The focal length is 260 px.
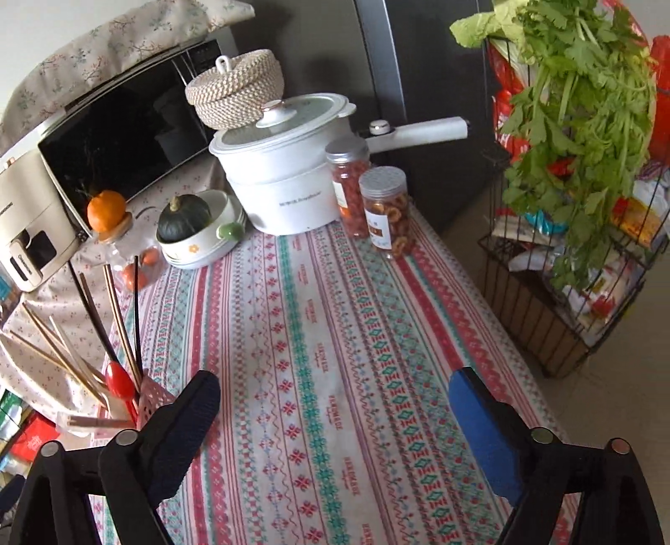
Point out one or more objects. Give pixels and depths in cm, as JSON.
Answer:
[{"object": "pot", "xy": [284, 167], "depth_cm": 41.1}, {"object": "holder", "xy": [153, 398], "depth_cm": 26.5}]

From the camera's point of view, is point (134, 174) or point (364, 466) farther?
point (134, 174)

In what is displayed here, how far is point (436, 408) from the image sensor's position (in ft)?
0.920

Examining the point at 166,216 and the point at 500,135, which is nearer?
the point at 500,135

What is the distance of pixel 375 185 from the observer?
35.8cm

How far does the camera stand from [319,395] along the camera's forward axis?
1.058ft

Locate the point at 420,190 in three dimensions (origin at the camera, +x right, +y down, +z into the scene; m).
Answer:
(0.205, -0.221, 0.709)

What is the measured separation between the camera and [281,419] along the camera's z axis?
31.1 centimetres

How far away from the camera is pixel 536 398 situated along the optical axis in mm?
251

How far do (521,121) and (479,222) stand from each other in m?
0.794

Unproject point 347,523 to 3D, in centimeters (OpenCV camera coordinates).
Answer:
(1.1, 22.2, 21.9)

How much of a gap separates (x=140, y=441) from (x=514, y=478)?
0.315 feet

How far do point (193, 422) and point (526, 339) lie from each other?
0.635m

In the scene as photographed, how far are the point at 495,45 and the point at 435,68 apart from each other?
35.9 cm

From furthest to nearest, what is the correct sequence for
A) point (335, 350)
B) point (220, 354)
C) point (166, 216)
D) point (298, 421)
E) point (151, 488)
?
point (166, 216) → point (220, 354) → point (335, 350) → point (298, 421) → point (151, 488)

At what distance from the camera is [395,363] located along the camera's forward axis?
1.077ft

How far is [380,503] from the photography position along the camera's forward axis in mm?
227

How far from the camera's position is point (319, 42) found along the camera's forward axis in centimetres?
55.6
